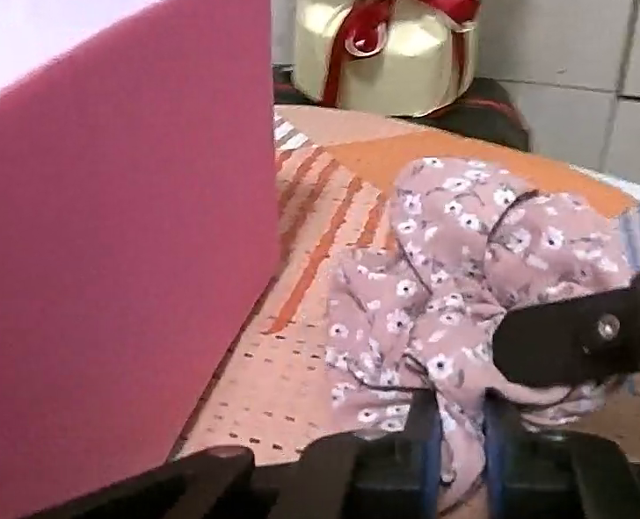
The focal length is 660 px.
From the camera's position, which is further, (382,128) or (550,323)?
(382,128)

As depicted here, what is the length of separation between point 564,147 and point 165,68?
82.9 centimetres

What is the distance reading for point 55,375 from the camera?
117mm

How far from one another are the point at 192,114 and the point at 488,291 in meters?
0.085

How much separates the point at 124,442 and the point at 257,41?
0.112 m

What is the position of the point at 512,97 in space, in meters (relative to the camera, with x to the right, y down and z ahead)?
(0.253, -0.220, 0.835)

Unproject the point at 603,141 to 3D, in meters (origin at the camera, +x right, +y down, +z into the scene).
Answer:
(0.393, -0.168, 0.848)

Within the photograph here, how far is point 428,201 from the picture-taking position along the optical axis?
17.2 centimetres

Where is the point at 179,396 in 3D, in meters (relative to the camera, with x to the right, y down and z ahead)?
(-0.039, 0.037, 0.174)

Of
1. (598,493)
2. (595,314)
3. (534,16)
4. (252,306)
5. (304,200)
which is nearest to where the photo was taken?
(598,493)

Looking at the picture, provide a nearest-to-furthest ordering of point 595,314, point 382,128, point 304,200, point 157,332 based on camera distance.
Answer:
point 595,314 → point 157,332 → point 304,200 → point 382,128

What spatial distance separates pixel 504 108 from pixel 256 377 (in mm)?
597

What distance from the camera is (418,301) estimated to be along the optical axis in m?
0.169

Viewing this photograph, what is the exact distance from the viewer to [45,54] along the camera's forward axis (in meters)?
0.218

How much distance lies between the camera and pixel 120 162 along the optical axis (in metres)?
0.128

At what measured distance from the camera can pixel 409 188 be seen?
0.178 meters

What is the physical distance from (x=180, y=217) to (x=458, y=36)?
1.725 ft

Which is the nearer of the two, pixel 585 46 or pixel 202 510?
pixel 202 510

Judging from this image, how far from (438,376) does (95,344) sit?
7.6 cm

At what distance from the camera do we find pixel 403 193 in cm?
17.8

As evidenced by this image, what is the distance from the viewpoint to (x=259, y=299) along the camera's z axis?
0.745ft

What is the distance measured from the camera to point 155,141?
0.139 metres

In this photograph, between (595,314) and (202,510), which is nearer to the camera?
(202,510)
